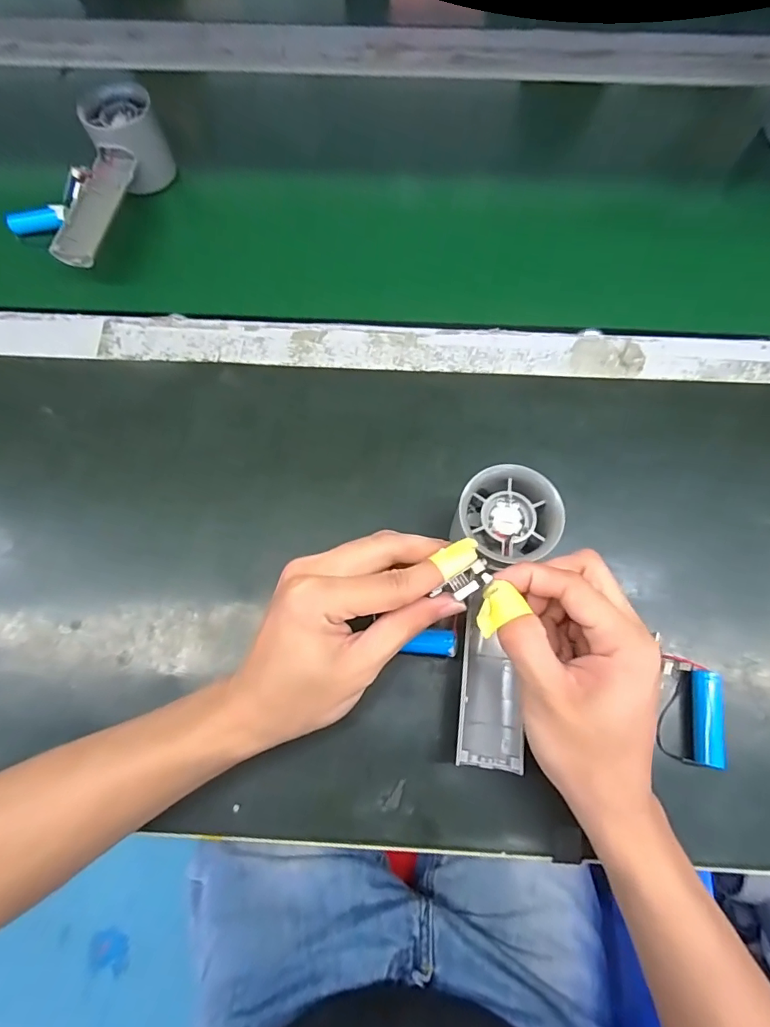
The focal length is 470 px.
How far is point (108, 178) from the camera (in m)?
0.362
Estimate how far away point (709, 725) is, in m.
0.265
